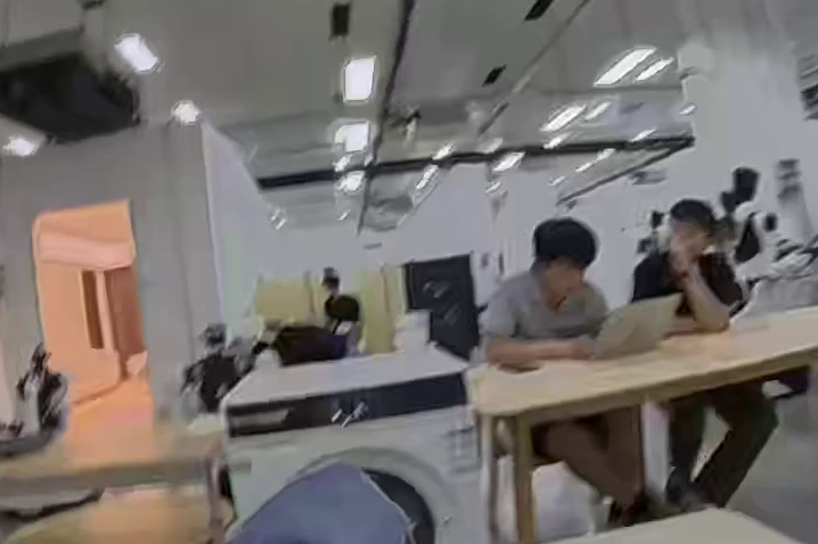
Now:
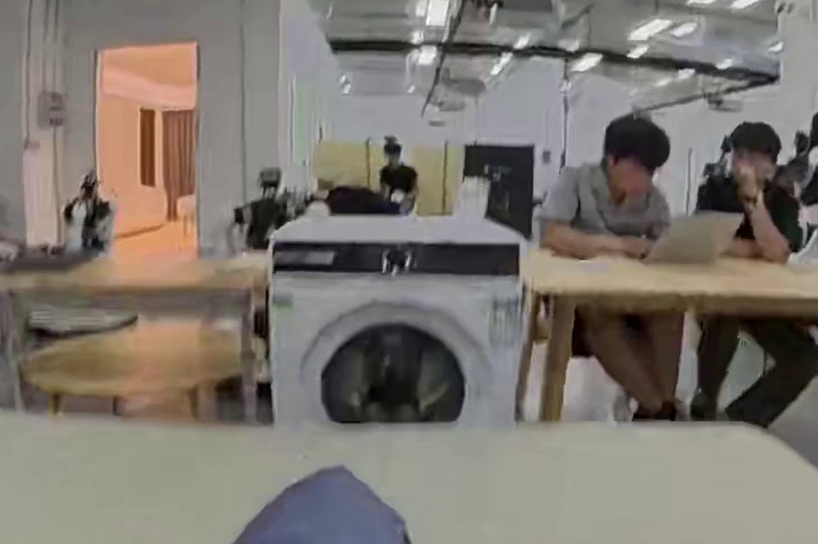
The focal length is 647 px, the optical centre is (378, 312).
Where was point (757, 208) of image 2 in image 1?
[692, 283]
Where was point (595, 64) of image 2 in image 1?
[516, 161]
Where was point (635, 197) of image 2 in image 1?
[571, 298]
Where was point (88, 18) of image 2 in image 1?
[19, 184]
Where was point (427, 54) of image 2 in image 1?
[354, 179]
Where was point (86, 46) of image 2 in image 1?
[20, 212]
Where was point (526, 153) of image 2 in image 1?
[464, 262]
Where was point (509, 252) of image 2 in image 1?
[456, 381]
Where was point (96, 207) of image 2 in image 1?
[48, 381]
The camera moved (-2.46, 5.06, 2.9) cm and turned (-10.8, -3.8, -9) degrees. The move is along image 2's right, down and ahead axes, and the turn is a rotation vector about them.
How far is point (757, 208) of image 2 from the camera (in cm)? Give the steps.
In image 1: (692, 283)
Lens distortion: too large to triangulate
Depth by eye ≈ 202.4 cm
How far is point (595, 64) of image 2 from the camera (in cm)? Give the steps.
In image 1: (516, 161)
Lens distortion: too large to triangulate
Depth by eye ≈ 860.8 cm
